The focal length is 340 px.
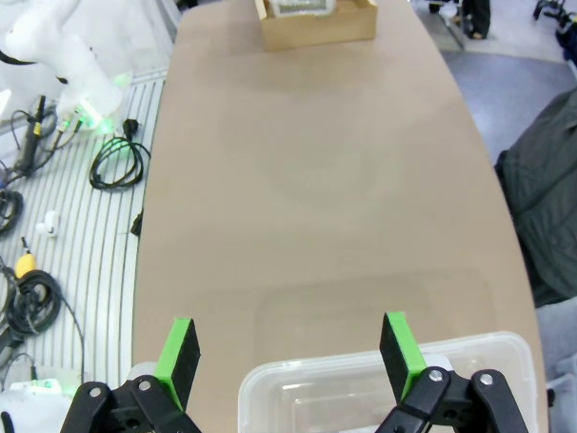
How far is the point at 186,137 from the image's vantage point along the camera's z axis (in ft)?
1.987

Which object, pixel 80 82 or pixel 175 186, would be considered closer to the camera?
pixel 175 186

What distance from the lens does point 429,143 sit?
554mm

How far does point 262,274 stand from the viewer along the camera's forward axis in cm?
48.3

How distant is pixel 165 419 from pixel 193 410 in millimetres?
398

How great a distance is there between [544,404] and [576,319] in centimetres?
129.7

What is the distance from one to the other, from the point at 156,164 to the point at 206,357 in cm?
34.4

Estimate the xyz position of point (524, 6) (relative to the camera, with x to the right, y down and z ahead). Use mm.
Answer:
(2194, -1976, 2254)

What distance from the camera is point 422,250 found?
47.5cm

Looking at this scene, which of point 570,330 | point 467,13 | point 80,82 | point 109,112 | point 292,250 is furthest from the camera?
point 467,13

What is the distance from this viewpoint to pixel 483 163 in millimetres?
529

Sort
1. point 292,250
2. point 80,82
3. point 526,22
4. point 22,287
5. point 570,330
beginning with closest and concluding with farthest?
point 292,250 < point 22,287 < point 80,82 < point 570,330 < point 526,22

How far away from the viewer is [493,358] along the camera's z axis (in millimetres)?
365

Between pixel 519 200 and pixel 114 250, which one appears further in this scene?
pixel 114 250

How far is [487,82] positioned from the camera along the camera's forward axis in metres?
1.807

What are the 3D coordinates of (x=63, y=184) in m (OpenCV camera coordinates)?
(-0.582, -0.087, 0.767)

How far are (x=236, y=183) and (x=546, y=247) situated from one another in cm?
55.6

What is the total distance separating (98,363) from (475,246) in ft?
2.309

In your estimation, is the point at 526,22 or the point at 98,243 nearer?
the point at 98,243

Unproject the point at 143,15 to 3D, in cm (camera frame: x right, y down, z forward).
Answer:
(-77.9, -109.2, 154.8)

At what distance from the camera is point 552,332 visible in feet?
3.840

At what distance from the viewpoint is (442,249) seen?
47.3 cm

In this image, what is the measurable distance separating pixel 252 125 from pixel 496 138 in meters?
1.586
